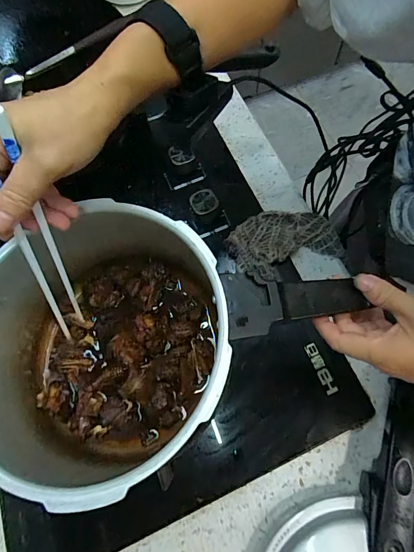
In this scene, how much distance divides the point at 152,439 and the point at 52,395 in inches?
4.29

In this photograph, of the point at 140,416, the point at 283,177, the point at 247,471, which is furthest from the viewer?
the point at 283,177

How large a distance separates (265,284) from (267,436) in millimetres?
240

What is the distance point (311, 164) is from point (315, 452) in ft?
4.277

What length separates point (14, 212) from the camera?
23.1cm

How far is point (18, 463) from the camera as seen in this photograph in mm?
333

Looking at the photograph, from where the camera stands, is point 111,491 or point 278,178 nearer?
point 111,491

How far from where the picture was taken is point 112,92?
8.97 inches

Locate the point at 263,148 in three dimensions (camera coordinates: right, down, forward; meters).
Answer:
(0.095, -0.216, 0.581)

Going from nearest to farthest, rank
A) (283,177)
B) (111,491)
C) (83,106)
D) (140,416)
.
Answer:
1. (83,106)
2. (111,491)
3. (140,416)
4. (283,177)

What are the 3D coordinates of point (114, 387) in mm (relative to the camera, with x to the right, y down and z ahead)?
(-94, 108, 399)

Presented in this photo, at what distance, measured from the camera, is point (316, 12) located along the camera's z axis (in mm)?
278

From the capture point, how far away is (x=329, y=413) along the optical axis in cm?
46.9

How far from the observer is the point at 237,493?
1.485 ft

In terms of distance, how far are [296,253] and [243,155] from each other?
187 millimetres

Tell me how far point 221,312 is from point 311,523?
0.268 m

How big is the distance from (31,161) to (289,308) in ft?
0.716

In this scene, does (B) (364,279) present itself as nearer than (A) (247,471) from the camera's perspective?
Yes

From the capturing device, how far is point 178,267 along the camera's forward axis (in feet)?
1.387

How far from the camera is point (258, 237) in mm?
516

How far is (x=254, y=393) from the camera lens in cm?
48.0

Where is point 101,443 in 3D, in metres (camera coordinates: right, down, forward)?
(-0.102, 0.156, 0.388)
